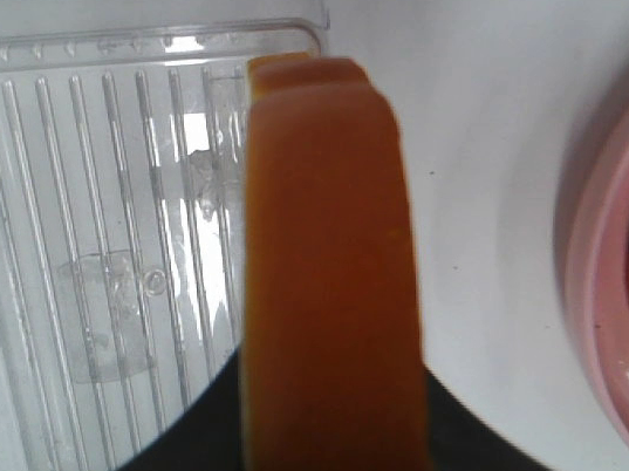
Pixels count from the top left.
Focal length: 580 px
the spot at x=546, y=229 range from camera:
229 mm
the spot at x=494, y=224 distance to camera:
227 mm
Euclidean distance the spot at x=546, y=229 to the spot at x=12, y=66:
207 mm
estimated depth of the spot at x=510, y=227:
228 mm
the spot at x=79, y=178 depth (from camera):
214 mm
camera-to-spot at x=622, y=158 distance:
212 mm
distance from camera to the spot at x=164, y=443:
76 mm
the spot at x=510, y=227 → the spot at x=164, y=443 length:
182 mm
